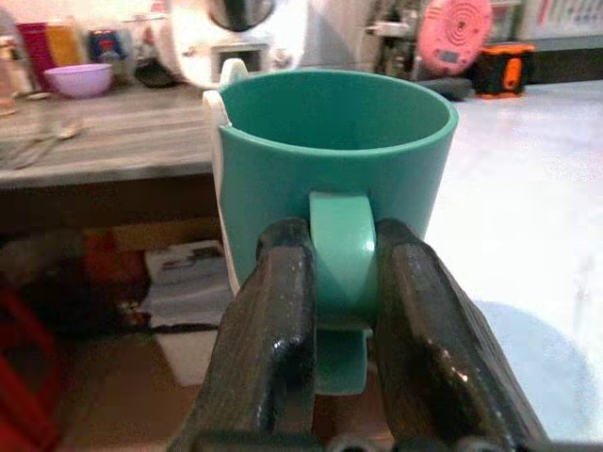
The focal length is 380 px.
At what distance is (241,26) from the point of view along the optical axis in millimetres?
801

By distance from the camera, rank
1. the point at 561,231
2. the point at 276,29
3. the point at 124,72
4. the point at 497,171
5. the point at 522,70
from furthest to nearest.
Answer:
the point at 124,72 > the point at 276,29 > the point at 522,70 > the point at 497,171 > the point at 561,231

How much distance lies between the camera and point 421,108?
0.136m

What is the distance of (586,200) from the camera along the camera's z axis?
1.079 ft

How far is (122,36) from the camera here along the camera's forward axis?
0.982 metres

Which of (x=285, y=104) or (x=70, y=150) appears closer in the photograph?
(x=285, y=104)

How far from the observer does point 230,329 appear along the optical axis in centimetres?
6.3

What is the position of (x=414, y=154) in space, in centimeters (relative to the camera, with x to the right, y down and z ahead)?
(2.8, -1.7, 9.5)

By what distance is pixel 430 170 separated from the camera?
10.5 centimetres

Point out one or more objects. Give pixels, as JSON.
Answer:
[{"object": "teal mug", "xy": [335, 150]}]

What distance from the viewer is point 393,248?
77 mm

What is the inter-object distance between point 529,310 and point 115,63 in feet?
3.514

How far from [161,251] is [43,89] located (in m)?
0.506

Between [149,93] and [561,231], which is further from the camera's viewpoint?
[149,93]

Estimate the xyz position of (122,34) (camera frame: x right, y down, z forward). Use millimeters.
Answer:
(-466, -484, 981)

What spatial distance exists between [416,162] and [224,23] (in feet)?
2.733

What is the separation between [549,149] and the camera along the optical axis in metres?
0.444

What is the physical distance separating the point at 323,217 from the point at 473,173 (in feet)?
1.147
